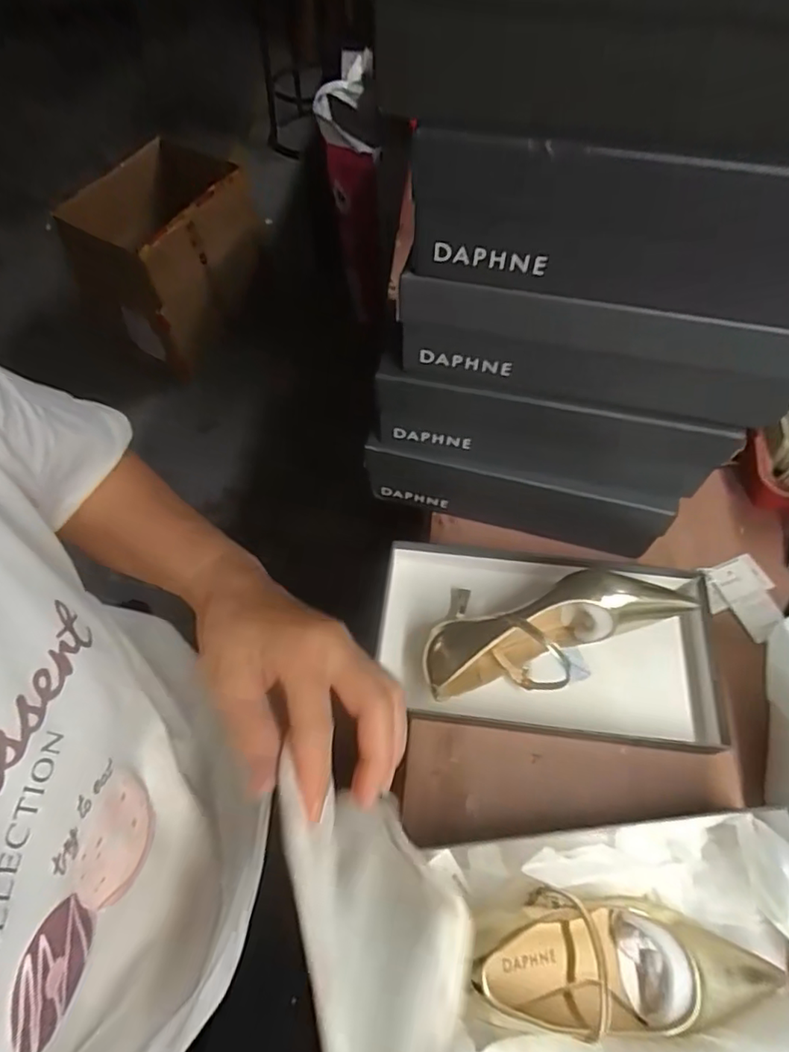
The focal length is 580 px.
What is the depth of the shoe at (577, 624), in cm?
52.6
